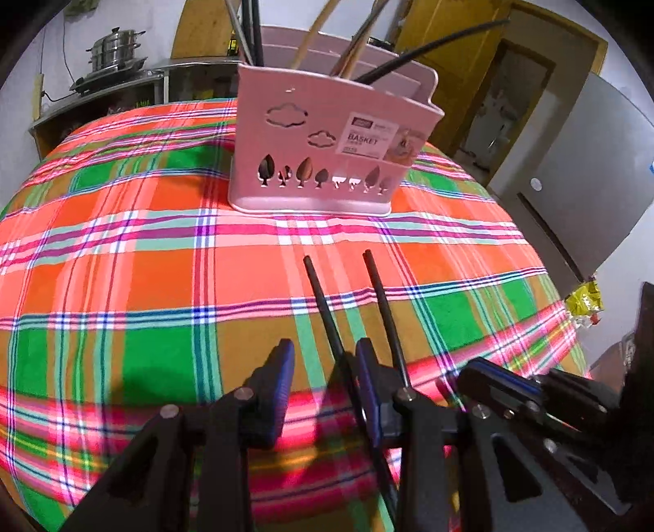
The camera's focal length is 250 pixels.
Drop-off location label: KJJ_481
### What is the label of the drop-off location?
KJJ_481

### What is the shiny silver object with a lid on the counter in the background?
It is a metal cooking pot.

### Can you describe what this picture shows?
A black robotic gripper reaches over a round table with a brightly coloured plaid cloth, where two dark sticks lie in front of a pink holder full of utensils, with a kitchen area behind.

### I need to know if the pink utensil basket at <327, 139> is closer than 30cm to the camera. Answer yes or no.
Yes

